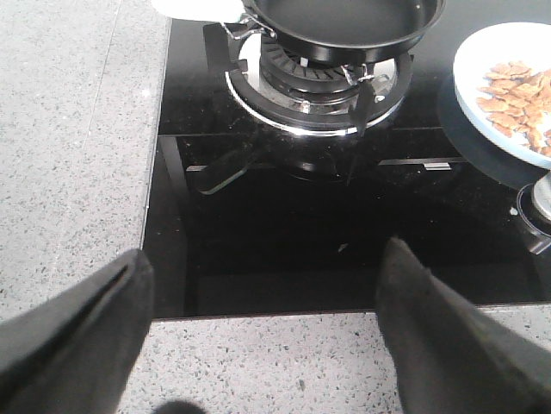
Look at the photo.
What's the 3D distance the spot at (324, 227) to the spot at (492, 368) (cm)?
25.3 centimetres
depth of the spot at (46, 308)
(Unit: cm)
7.7 centimetres
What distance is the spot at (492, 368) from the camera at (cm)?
6.9 centimetres
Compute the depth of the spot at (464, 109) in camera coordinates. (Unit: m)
0.377 metres
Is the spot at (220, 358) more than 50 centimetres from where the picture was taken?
no
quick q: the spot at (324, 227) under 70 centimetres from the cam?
yes
